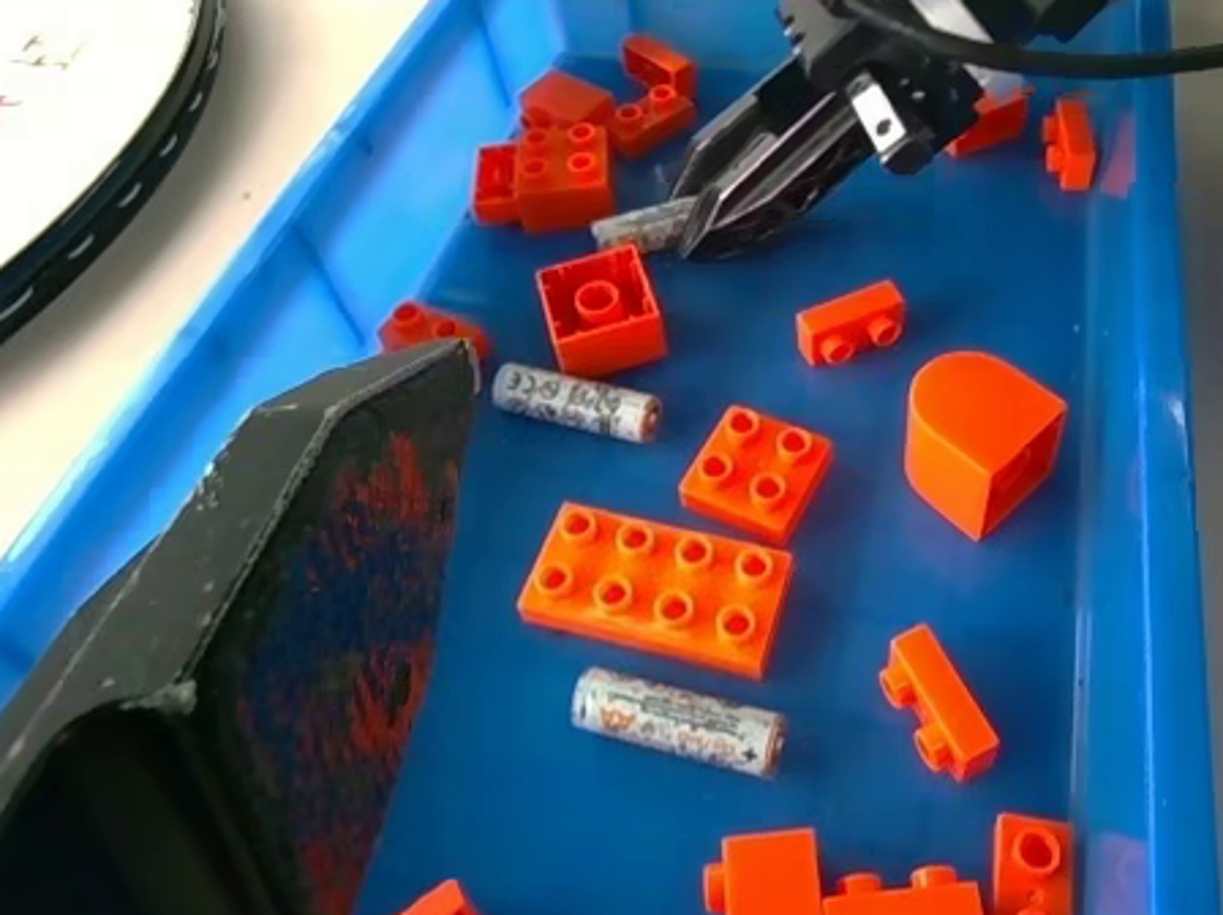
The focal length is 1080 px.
**Turn the image a quarter turn anticlockwise: which of the orange brick at (x=636, y=584) or the silver battery at (x=685, y=723) is then nearer the left-hand edge?**
the orange brick

**If the image is covered over from the bottom upward, is the orange brick at (x=636, y=584) hidden before the silver battery at (x=685, y=723)?**
no

